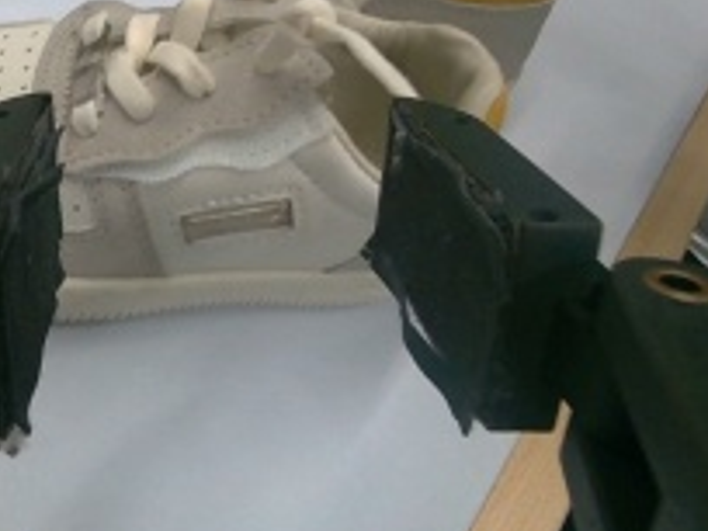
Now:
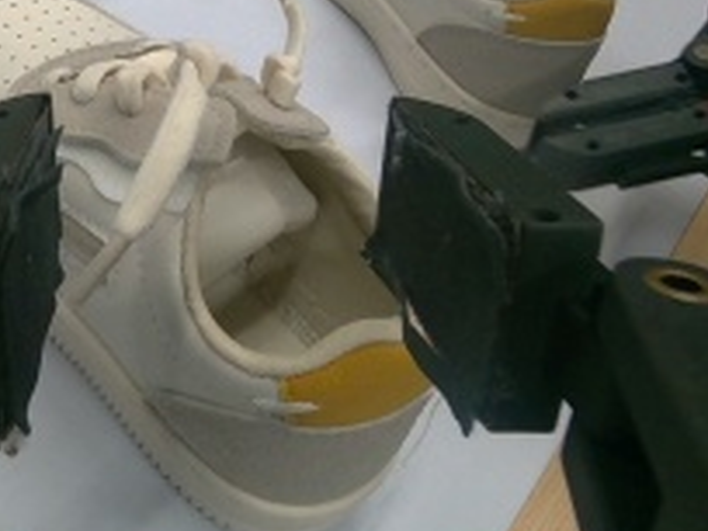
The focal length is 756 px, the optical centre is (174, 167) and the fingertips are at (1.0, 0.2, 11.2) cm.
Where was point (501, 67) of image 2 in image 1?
[448, 36]
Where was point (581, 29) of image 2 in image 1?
out of view
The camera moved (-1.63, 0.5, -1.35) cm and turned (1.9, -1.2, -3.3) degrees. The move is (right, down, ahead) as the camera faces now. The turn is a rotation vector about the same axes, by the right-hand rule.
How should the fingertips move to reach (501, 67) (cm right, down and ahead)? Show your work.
In image 1: (448, 36)
Lens distortion: small
Without the rotation = (448, 36) rotated by (-1.9, 1.2, 3.3) degrees = (471, 77)
Shift in x = 471 − 501 = -30 px
Pixels from centre = 471 − 174 = 297 px
Depth = (focal length × move right − pixels from centre × move ahead) / shift = (756 × (-1.63) − 297 × (-1.35)) / (-30) = (-1232.28 − (-400.95)) / (-30) = -831.33 / (-30) = 27.7 cm
Right of the camera = (x − centre x) × depth / focal length = (501 − 174) × 27.7 / 756 = 12.0 cm
Down from the camera = (y − centre y) × depth / focal length = (67 − 167) × 27.7 / 756 = -3.7 cm
From the fingertips = (right, down, depth) − fingertips = (12.0, -3.7, 27.7) − (1.0, 0.2, 11.2) = (11.0, -3.9, 16.5) cm
Would the fingertips close on that exact spot? no
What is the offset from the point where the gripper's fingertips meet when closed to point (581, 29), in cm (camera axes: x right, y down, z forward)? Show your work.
In image 1: out of view, so can't triangulate
Depth ≈ 27.0 cm
Right of the camera ≈ 14.7 cm
Down from the camera ≈ -5.0 cm
From the fingertips = (right, down, depth) − fingertips = (14.7, -5.0, 27.0) − (1.0, 0.2, 11.2) = (13.7, -5.2, 15.8) cm
Would the fingertips close on that exact spot? no
